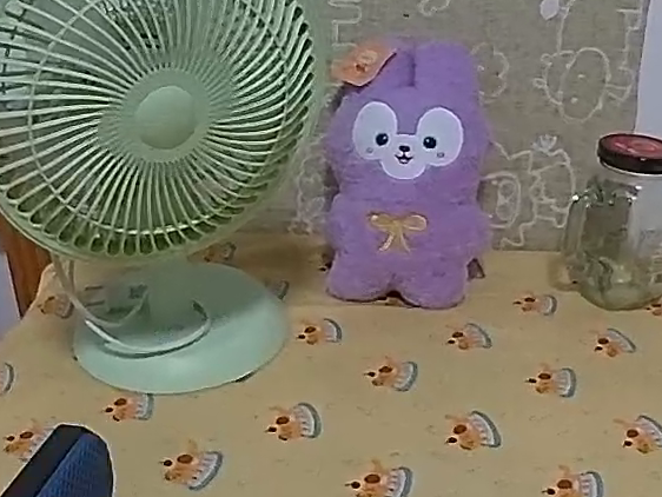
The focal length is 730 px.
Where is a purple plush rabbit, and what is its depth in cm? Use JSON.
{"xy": [409, 139], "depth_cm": 58.4}
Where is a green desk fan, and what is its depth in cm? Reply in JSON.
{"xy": [140, 97], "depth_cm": 35.6}
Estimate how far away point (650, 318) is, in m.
0.596
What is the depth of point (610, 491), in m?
0.408
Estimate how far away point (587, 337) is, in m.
0.567
